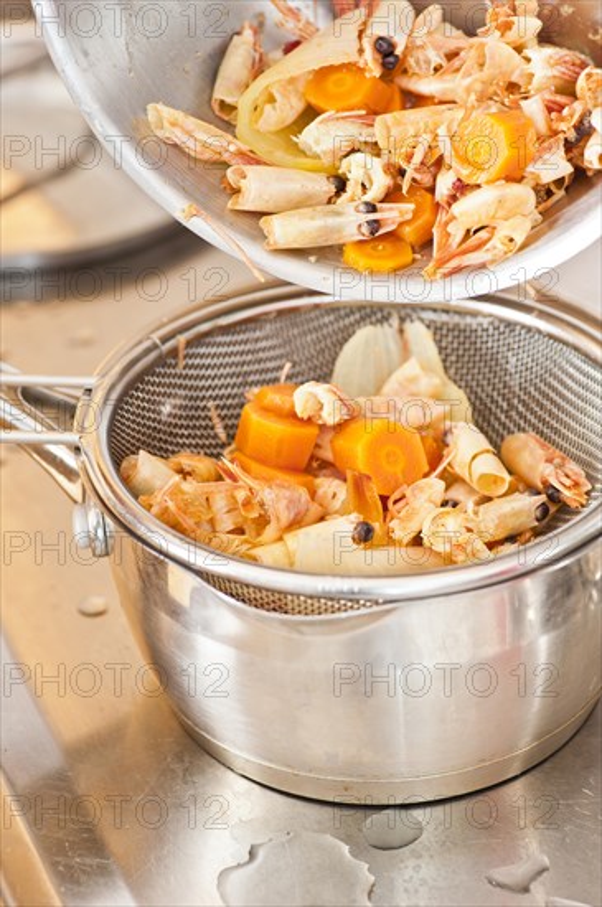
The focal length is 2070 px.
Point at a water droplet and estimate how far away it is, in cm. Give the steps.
Position in the image: (518, 873)
Edges: (490, 883), (548, 863)
Apparent span = sqrt((548 - 490)**2 + (883 - 863)**2) = 61 px
Real span ~ 1.9 cm
Depth = focal length * real span / apparent span = 2070 * 1.9 / 61 = 64.5 cm
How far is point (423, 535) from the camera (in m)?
0.66
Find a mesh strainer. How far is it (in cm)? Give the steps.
Position in the image: (309, 337)
Edges: (81, 431), (596, 401)
Apparent span = sqrt((596 - 81)**2 + (431 - 401)**2) = 516 px
Real span ~ 18.0 cm
Depth = focal length * real span / apparent span = 2070 * 18.0 / 516 = 72.2 cm
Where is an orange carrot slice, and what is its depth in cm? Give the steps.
Position in the image: (380, 452)
Edges: (333, 436), (427, 470)
Apparent span = sqrt((427 - 333)**2 + (470 - 436)**2) = 100 px
Real span ~ 3.3 cm
Depth = focal length * real span / apparent span = 2070 * 3.3 / 100 = 68.3 cm
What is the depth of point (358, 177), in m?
0.67
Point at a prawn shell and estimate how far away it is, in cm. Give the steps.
Position in the image: (329, 225)
Edges: (264, 233), (413, 211)
Apparent span = sqrt((413 - 264)**2 + (233 - 211)**2) = 151 px
Real span ~ 4.8 cm
Depth = focal length * real span / apparent span = 2070 * 4.8 / 151 = 65.8 cm
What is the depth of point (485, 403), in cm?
74.8
